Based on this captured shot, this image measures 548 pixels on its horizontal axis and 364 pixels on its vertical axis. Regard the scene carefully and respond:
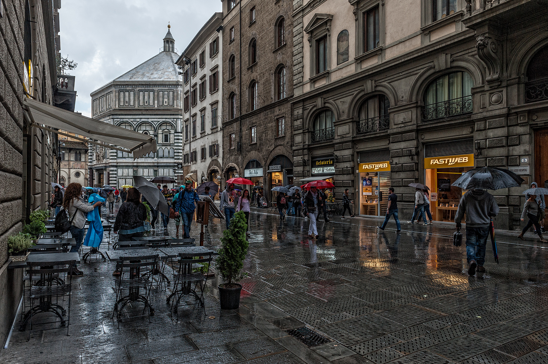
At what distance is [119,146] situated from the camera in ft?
24.9

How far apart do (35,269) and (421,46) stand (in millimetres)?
17330

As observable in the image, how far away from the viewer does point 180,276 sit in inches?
221

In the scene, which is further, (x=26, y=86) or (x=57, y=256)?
(x=26, y=86)

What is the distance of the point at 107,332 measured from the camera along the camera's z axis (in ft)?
14.9

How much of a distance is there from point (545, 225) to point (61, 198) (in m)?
18.4

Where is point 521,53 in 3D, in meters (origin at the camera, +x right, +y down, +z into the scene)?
(8.85, -4.61, 13.66)

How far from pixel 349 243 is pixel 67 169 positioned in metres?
70.6

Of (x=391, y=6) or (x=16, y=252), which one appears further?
(x=391, y=6)

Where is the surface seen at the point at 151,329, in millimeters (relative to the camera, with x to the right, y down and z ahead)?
(-1503, 1802, 4668)

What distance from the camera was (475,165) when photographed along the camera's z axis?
49.8 ft

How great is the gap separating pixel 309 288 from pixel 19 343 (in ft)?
13.5

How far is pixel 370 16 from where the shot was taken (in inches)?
806

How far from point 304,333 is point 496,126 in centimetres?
1306

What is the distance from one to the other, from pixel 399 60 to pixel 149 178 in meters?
42.9

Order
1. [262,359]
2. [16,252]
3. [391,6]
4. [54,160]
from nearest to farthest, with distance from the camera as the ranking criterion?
[262,359] → [16,252] → [391,6] → [54,160]

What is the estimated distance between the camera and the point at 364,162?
20984 millimetres

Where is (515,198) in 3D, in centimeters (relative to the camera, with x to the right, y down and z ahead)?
(865, 60, 1368)

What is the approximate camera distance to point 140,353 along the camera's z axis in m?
3.98

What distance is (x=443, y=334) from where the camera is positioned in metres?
4.52

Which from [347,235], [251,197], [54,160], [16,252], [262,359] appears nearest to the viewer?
[262,359]

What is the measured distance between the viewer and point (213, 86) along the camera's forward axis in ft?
131

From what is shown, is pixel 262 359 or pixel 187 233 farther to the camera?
pixel 187 233
